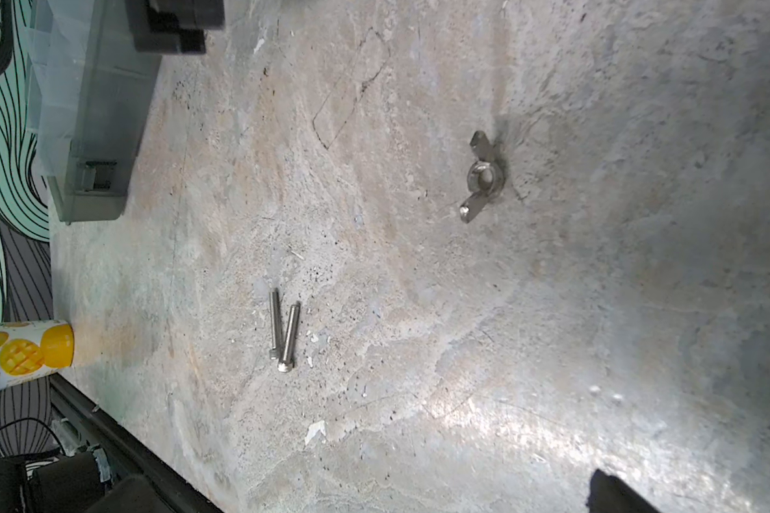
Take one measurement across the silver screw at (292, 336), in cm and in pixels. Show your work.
True span: about 3.6 cm
Edges: (284, 371), (300, 304)
Span in the image = sqrt((300 - 284)^2 + (371 - 304)^2) = 69 px
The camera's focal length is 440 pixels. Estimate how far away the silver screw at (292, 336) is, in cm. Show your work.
Distance = focal length * true span / span in the image = 440 * 3.6 / 69 = 23.0 cm
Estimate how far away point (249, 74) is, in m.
0.260
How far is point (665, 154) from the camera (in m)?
0.120
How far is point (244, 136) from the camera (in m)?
0.268
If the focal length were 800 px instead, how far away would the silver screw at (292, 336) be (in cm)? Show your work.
Distance = focal length * true span / span in the image = 800 * 3.6 / 69 = 41.7 cm
